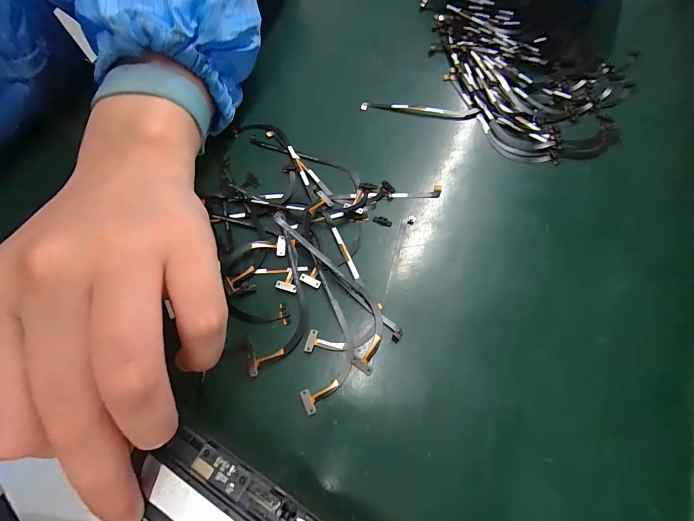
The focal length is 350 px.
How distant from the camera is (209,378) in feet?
0.532

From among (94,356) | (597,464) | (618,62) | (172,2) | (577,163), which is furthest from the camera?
(618,62)

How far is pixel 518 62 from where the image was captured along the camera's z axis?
0.229 m

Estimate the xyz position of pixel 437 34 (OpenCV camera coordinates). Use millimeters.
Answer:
(64, -161, 251)

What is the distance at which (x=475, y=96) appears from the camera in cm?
21.9

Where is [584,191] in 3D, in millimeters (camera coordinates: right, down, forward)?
(129, -38, 192)

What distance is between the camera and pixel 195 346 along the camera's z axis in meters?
0.111

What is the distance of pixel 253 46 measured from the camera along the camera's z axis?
20.0 cm

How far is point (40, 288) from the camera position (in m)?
0.098

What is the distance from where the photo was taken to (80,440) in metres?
0.100

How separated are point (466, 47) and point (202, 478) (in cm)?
28.0

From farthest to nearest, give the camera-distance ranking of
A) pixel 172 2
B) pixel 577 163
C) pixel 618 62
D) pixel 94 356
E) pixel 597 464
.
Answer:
pixel 618 62 → pixel 577 163 → pixel 172 2 → pixel 597 464 → pixel 94 356

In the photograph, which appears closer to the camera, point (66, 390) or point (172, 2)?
point (66, 390)

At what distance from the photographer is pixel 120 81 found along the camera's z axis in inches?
6.47

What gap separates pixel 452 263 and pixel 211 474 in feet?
0.456

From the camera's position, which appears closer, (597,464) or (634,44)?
(597,464)

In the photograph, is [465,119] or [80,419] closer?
[80,419]

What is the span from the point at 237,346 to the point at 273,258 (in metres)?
0.047

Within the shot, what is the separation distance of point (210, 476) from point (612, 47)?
322 mm

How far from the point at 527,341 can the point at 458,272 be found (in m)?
0.045

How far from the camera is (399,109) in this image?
222mm

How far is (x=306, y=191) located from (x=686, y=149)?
23.3cm

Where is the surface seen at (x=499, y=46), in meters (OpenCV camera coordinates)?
(0.102, -0.142, 0.235)
